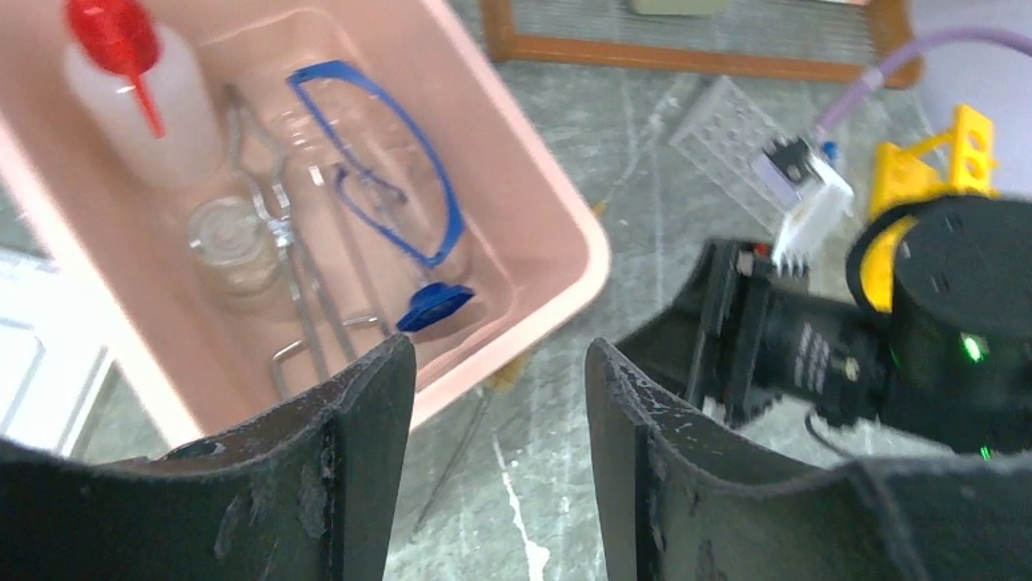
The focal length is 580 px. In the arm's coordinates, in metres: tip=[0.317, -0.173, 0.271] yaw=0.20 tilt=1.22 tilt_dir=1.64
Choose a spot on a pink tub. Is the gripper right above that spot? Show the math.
Pink tub: pixel (276, 13)
Where the gripper would land: (386, 415)
Offset right in the picture: about -0.099 m
Offset up in the picture: about 0.256 m
Picture right, in the arm's axes = (cos(yaw), sin(yaw)) = (cos(0.20), sin(0.20)) = (0.980, 0.199)
Picture up, in the arm's axes = (-sin(yaw), cos(yaw)) = (-0.199, 0.980)
Move = offset right * picture right + offset up * picture up = -0.099 * (0.980, 0.199) + 0.256 * (-0.199, 0.980) = (-0.148, 0.231) m
Target = tip + move = (0.317, -0.173) + (-0.148, 0.231) = (0.169, 0.058) m
Distance to move = sqrt((-0.148)^2 + 0.231^2) = 0.274 m
Lined up (within 0.02 m)? 0.274 >= 0.02, so no
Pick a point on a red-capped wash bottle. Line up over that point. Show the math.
Red-capped wash bottle: pixel (131, 61)
Where the gripper would land: (386, 415)
Offset right in the picture: about -0.140 m
Offset up in the picture: about 0.141 m
Picture right, in the arm's axes = (cos(yaw), sin(yaw)) = (cos(0.20), sin(0.20)) = (0.980, 0.199)
Picture up, in the arm's axes = (-sin(yaw), cos(yaw)) = (-0.199, 0.980)
Move = offset right * picture right + offset up * picture up = -0.140 * (0.980, 0.199) + 0.141 * (-0.199, 0.980) = (-0.165, 0.110) m
Target = tip + move = (0.317, -0.173) + (-0.165, 0.110) = (0.152, -0.063) m
Distance to move = sqrt((-0.165)^2 + 0.110^2) = 0.198 m
Lined up before the move (within 0.02 m)? 0.198 >= 0.02, so no
